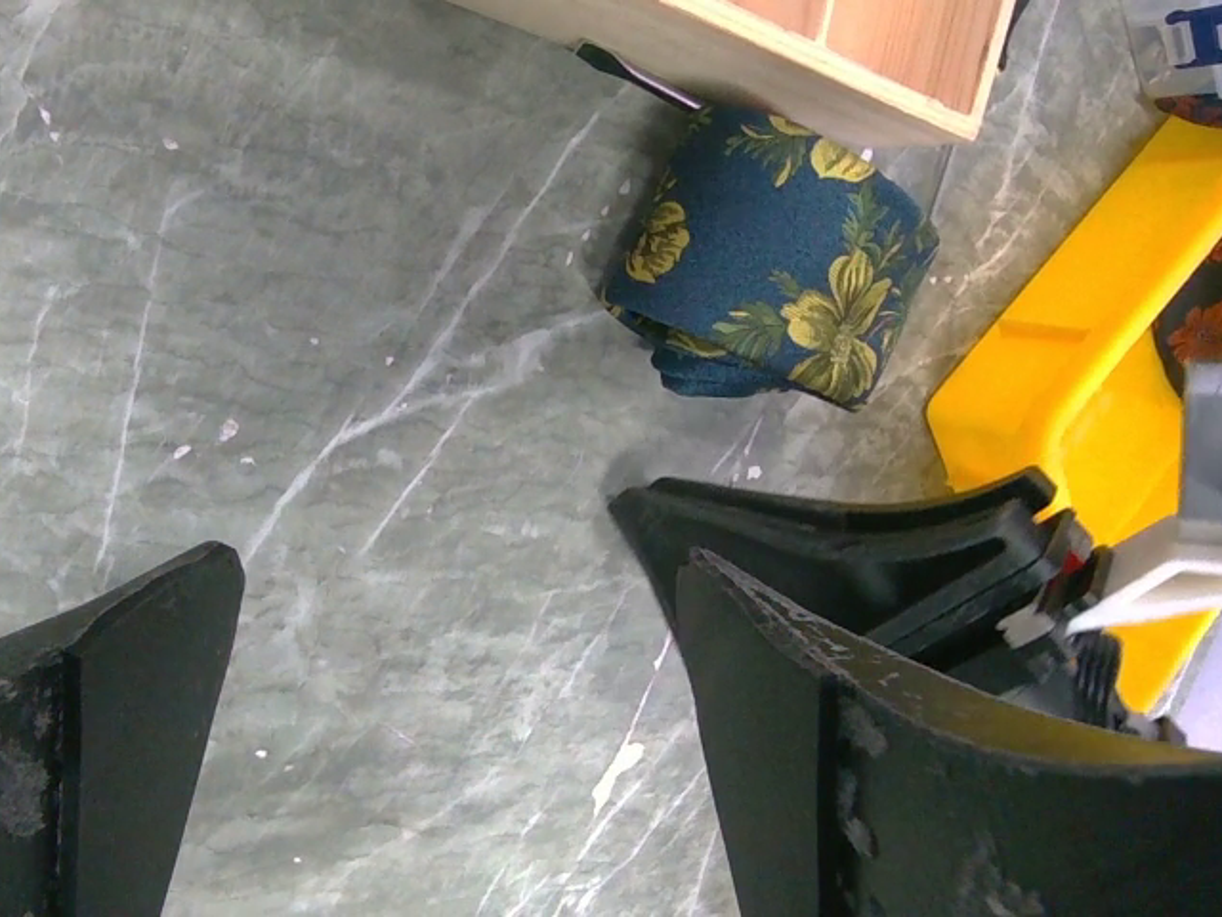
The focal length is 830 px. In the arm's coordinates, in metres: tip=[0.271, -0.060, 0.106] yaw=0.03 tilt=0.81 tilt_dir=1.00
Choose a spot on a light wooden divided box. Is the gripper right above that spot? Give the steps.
Light wooden divided box: pixel (852, 65)
Going straight down, the gripper lands at: (287, 450)
Error right in the picture ≈ 0.143 m
Error up in the picture ≈ 0.106 m
Picture right, in the arm's axes = (cos(yaw), sin(yaw)) = (cos(0.03), sin(0.03)) = (1.000, 0.030)
Picture up, in the arm's axes = (-sin(yaw), cos(yaw)) = (-0.030, 1.000)
Move = error right × picture right + error up × picture up = 0.143 × (1.000, 0.030) + 0.106 × (-0.030, 1.000) = (0.140, 0.110) m
New position = tip + move = (0.271, -0.060) + (0.140, 0.110) = (0.411, 0.050) m
Distance to move = √(0.140² + 0.110²) = 0.178 m
Lined up (within 0.02 m)? 0.178 ≥ 0.02, so no
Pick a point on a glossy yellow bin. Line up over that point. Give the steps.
Glossy yellow bin: pixel (1054, 402)
Going straight down, the gripper lands at: (287, 450)
Error right in the picture ≈ 0.283 m
Error up in the picture ≈ 0.003 m
Picture right, in the arm's axes = (cos(yaw), sin(yaw)) = (cos(0.03), sin(0.03)) = (1.000, 0.030)
Picture up, in the arm's axes = (-sin(yaw), cos(yaw)) = (-0.030, 1.000)
Move = error right × picture right + error up × picture up = 0.283 × (1.000, 0.030) + 0.003 × (-0.030, 1.000) = (0.283, 0.011) m
New position = tip + move = (0.271, -0.060) + (0.283, 0.011) = (0.554, -0.049) m
Distance to move = √(0.283² + 0.011²) = 0.283 m
Lined up to begin with (within 0.02 m)? 0.283 ≥ 0.02, so no
